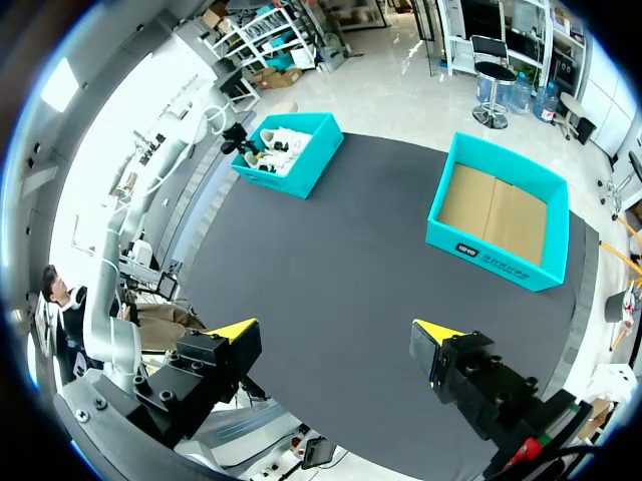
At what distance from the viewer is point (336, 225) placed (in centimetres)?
64.8

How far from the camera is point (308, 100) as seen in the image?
229.9cm

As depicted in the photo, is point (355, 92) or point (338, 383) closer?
point (338, 383)

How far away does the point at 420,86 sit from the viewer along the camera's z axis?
174.4 centimetres

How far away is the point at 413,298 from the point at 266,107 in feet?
11.25

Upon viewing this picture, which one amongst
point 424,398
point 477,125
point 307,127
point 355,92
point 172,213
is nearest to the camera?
point 424,398

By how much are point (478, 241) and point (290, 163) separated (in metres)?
0.64

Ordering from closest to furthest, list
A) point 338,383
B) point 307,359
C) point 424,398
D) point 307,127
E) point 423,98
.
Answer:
point 424,398 → point 338,383 → point 307,359 → point 307,127 → point 423,98

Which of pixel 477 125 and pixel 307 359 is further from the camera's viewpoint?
pixel 477 125

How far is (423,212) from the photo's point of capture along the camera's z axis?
56.1cm

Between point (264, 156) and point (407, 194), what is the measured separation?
22.05 inches

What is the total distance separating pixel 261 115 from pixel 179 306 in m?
2.81

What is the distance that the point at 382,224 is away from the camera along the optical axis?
59.5cm

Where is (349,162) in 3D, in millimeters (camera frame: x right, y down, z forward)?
(45, -297, 706)

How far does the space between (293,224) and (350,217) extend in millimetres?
204

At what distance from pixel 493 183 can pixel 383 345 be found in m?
0.57

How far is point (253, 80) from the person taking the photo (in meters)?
2.76

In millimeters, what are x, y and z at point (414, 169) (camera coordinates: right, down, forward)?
(248, -245, 609)

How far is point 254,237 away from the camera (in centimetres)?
76.1

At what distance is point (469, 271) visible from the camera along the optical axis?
18.46 inches

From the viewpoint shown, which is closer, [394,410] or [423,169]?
[394,410]

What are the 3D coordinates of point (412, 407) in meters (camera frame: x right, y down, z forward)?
(0.199, 0.423, 0.409)

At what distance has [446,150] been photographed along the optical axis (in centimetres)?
143.2
